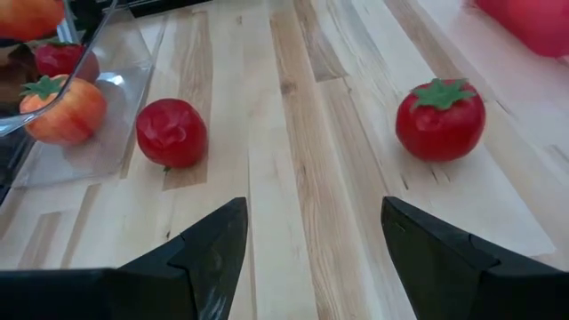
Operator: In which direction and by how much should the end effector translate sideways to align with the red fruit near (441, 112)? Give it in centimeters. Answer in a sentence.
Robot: The horizontal offset in the image from the tool tip to the red fruit near (441, 112) is 10.6 cm to the right.
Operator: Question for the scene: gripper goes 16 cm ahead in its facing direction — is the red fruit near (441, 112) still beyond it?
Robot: No.
